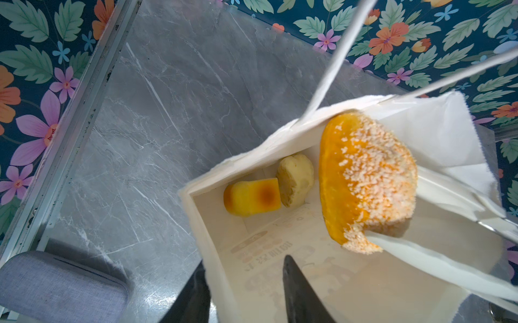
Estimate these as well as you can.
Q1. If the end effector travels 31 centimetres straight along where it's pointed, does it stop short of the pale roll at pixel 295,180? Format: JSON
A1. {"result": false}

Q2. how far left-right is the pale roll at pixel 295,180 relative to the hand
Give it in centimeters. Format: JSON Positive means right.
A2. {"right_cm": 7.6}

